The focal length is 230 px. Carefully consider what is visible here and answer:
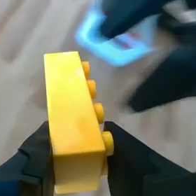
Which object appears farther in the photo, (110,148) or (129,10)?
(129,10)

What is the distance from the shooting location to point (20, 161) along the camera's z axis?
6.4cm

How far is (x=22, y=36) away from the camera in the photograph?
0.392m

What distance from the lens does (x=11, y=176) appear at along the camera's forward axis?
0.056m

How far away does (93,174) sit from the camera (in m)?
0.094

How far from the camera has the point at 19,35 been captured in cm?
38.9

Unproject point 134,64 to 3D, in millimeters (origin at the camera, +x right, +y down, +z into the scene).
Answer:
(78, -75, 531)

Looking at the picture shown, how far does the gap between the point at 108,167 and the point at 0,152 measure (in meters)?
0.256

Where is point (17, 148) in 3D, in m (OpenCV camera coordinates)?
(-0.117, 0.073, 0.316)

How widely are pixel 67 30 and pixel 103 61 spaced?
0.326 feet

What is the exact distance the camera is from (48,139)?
3.26 inches

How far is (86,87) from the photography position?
10.7 cm

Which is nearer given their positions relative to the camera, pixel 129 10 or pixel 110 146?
pixel 110 146

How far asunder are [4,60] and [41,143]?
12.50 inches

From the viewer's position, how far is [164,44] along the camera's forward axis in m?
0.630

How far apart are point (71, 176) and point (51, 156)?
0.021 meters

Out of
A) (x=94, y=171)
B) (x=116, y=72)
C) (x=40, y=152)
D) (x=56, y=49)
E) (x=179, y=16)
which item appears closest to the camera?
(x=40, y=152)

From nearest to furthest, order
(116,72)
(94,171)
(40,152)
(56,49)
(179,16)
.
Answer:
1. (40,152)
2. (94,171)
3. (56,49)
4. (116,72)
5. (179,16)

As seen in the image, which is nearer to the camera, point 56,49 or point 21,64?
point 21,64

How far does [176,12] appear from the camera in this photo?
23.90 inches

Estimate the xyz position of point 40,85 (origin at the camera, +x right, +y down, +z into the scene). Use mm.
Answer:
(-98, -21, 375)

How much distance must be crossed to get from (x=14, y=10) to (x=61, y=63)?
1.147 feet

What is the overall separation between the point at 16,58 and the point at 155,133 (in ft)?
1.020
